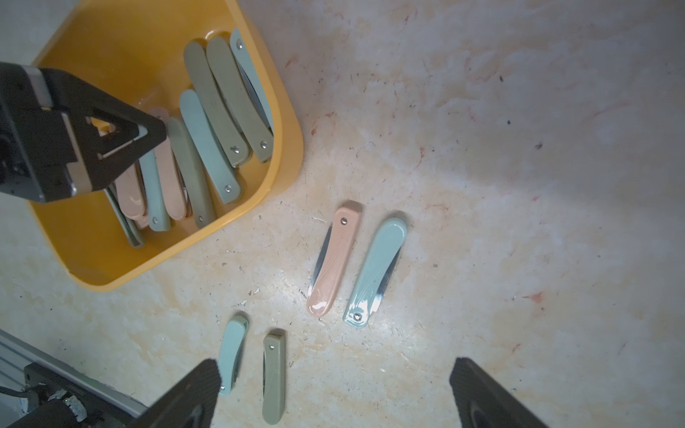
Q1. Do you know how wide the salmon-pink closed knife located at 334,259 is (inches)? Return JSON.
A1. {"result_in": 1.0}

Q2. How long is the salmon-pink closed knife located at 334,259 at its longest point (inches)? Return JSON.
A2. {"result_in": 3.9}

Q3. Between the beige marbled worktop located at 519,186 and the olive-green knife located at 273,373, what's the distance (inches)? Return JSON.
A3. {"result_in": 10.6}

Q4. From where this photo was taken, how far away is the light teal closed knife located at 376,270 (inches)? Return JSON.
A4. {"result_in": 7.8}

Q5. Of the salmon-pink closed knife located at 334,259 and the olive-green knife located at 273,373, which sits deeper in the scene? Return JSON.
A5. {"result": "olive-green knife"}

